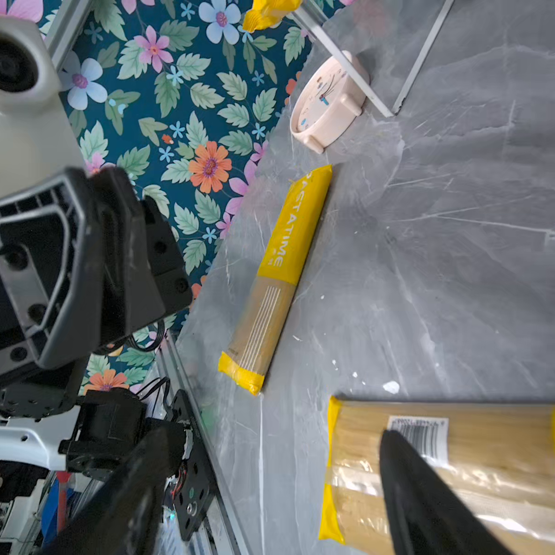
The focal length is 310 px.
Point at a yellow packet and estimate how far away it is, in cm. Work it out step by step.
Pixel: (245, 361)
Endpoints: (236, 382), (320, 167)
Size in the image = sqrt((320 - 236)^2 + (382 - 167)^2) = 231 px
True size ≈ 26.8 cm
Depth = focal length * true size / size in the image = 310 * 26.8 / 231 = 36.0 cm
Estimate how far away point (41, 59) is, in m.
0.14
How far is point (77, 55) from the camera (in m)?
0.55
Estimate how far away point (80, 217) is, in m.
0.08
